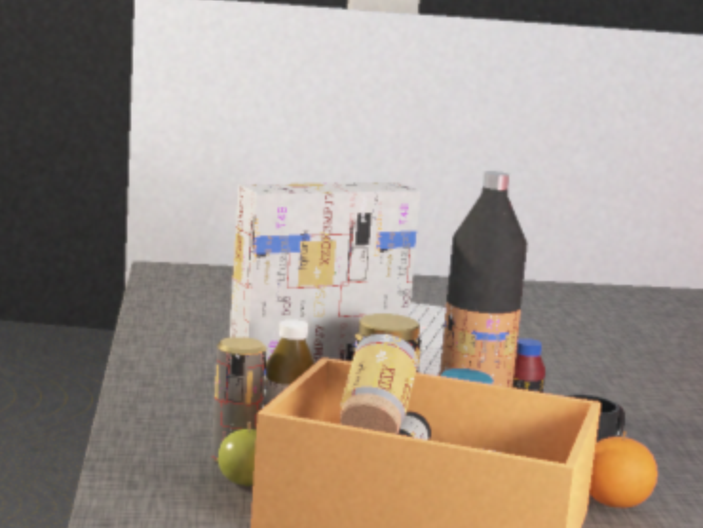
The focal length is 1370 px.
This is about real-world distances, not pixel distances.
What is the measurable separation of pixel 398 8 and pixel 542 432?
1.494 metres

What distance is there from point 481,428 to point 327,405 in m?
0.170

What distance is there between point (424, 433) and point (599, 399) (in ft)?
0.898

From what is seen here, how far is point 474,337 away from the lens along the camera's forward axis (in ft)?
5.195

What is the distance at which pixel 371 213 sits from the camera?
1.600m

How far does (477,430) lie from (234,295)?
34.1 centimetres

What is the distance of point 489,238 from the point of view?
1.561m

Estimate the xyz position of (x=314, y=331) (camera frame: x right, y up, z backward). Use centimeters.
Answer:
(-4.3, -7.9, -160.3)

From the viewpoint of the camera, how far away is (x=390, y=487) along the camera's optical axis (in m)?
1.271

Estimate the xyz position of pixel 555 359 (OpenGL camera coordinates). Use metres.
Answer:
(0.292, -0.137, -1.956)

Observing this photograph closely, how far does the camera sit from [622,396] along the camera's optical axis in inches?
71.54

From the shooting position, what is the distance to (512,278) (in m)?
1.574

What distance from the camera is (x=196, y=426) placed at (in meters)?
1.589

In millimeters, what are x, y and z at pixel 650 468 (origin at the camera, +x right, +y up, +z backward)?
(311, -212, -1420)

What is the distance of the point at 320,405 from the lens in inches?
57.81

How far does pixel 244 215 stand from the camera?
156.2cm
